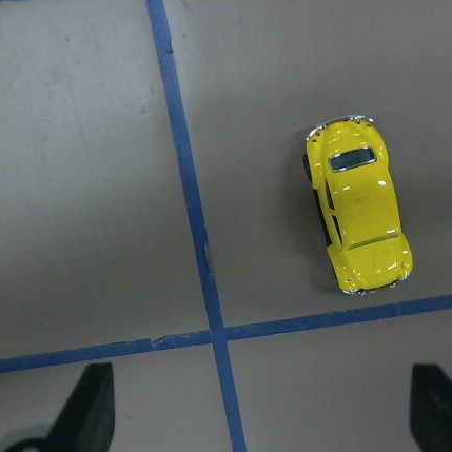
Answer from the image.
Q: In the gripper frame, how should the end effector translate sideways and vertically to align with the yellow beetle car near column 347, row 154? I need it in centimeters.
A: right: 5.9 centimeters and up: 7.0 centimeters
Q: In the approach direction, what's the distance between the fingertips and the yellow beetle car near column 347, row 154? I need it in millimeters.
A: 128 millimeters
